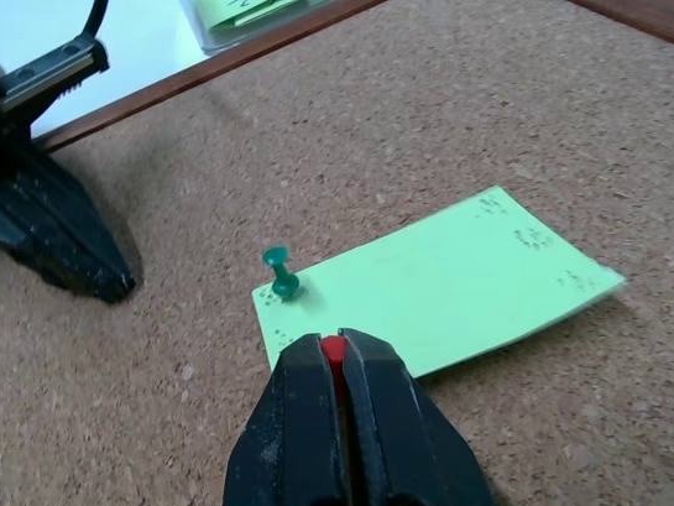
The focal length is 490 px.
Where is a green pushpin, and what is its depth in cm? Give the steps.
Position in the image: (281, 276)
Edge pixels: (270, 247), (290, 297)
Span in pixels = sqrt((290 - 270)^2 + (297 - 247)^2) = 54 px
True span ≈ 1.5 cm
Depth = focal length * true span / span in pixels = 490 * 1.5 / 54 = 13.6 cm
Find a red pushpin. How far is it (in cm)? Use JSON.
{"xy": [330, 350], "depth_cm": 9.6}
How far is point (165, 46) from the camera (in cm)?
29.0
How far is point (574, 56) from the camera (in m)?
0.164
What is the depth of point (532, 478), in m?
0.092
